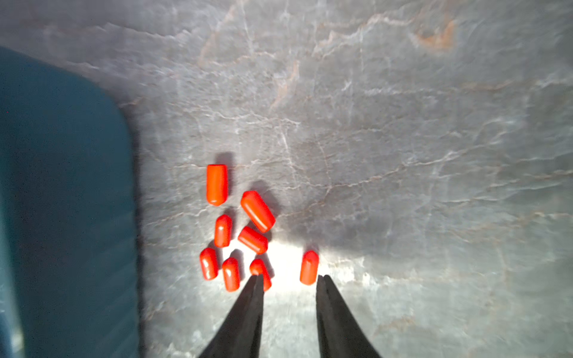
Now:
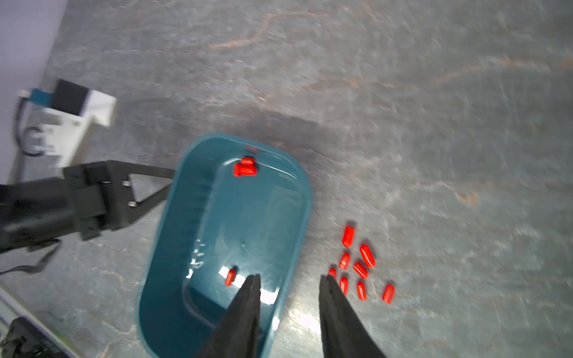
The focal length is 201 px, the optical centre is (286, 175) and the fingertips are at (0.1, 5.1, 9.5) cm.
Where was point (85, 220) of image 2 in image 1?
out of view
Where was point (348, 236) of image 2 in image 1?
[215, 185]
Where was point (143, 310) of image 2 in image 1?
out of view
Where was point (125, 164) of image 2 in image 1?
out of view
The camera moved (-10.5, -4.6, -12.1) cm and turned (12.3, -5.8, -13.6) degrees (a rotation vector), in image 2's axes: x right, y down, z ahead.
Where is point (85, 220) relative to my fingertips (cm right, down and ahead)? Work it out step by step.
In image 1: out of view, so can't triangulate
Depth by eye ≈ 18.5 cm
Right of the camera ≈ -18.6 cm
Down from the camera ≈ 3.9 cm
Offset = (right, down, depth) - fingertips = (-18.6, 3.9, 18.5) - (0.1, 5.1, 9.5) = (-18.7, -1.2, 9.0) cm
Between the fingers? no
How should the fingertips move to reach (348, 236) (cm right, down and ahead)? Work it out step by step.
In image 1: (215, 185)
Lens distortion: small
Corrected for the turn = (215, 185) rotated by (-12.3, 5.8, 13.6) degrees = (230, 213)
Disparity in x = 230 - 348 = -118 px
Pixels from centre = 230 - 286 = -56 px
Depth = (focal length × move right - pixels from centre × move ahead) / disparity = (201 × (-10.5) - (-56) × (-12.1)) / (-118) = (-2110.5 - 677.6) / (-118) = -2788.1 / (-118) = 23.6 cm
Right of the camera ≈ 7.2 cm
Down from the camera ≈ 6.7 cm
Offset = (right, down, depth) - fingertips = (7.2, 6.7, 23.6) - (0.1, 5.1, 9.5) = (7.1, 1.6, 14.1) cm
Between the fingers? no
